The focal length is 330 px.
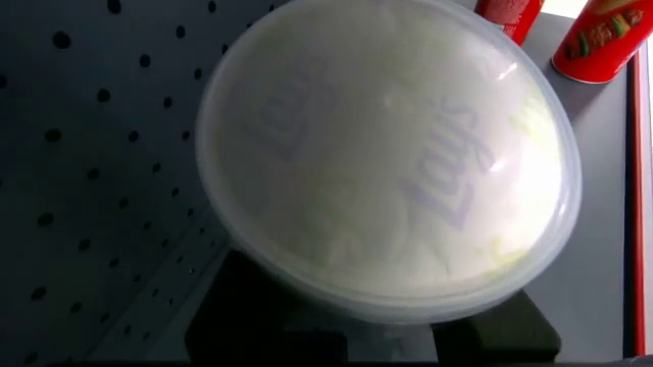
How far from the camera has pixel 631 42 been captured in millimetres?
314

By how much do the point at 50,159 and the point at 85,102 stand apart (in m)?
0.027

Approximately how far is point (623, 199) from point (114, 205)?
1.187 ft

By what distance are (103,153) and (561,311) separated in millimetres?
288

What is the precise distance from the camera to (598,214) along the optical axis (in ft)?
0.857

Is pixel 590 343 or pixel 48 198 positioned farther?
pixel 590 343

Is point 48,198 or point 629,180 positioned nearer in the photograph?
point 48,198

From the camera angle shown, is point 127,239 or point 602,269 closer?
point 127,239

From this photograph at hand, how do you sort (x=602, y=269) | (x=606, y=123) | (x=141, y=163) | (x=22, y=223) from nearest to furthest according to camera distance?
(x=22, y=223), (x=141, y=163), (x=602, y=269), (x=606, y=123)

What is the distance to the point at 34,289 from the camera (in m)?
0.146

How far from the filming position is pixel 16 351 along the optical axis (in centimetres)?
14.9

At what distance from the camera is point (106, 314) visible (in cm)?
18.9

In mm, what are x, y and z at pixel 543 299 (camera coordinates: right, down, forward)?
(147, 75, 228)

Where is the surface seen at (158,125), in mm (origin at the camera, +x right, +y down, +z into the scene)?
(-91, -34, 173)

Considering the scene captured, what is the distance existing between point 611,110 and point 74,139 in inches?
17.09

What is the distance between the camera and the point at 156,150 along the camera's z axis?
17.8 centimetres

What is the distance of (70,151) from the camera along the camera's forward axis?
0.452 feet

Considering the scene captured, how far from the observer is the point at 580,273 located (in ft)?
0.773

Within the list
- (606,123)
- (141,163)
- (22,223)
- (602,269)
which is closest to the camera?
(22,223)

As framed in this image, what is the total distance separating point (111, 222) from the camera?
0.551ft

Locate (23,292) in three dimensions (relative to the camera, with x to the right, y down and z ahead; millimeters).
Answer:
(-134, 45, 143)

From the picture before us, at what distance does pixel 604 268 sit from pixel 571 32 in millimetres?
255

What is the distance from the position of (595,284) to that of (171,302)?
0.980 feet
